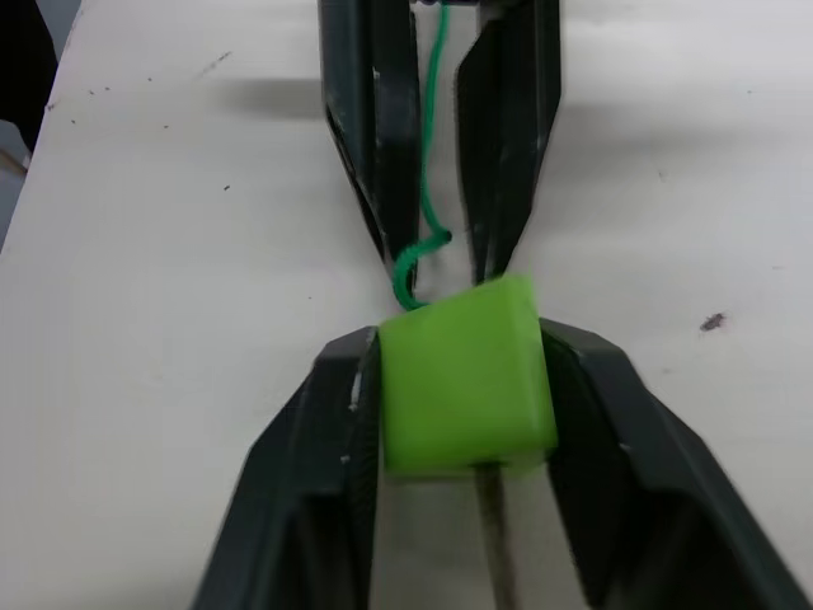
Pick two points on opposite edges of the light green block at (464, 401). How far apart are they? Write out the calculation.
Actual size: about 2.8 cm
Endpoints: (452, 296), (473, 467)
Size in pixels = sqrt((473 - 452)^2 + (467 - 296)^2) = 172 px
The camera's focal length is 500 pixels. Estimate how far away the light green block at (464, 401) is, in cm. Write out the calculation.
Distance = focal length * actual size / size in pixels = 500 * 2.8 / 172 = 8.1 cm
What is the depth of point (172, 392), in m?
0.10
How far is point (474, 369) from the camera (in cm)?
8.0
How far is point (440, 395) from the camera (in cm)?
8.1
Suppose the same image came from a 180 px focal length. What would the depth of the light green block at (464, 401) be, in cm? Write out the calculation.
Distance = focal length * actual size / size in pixels = 180 * 2.8 / 172 = 2.9 cm
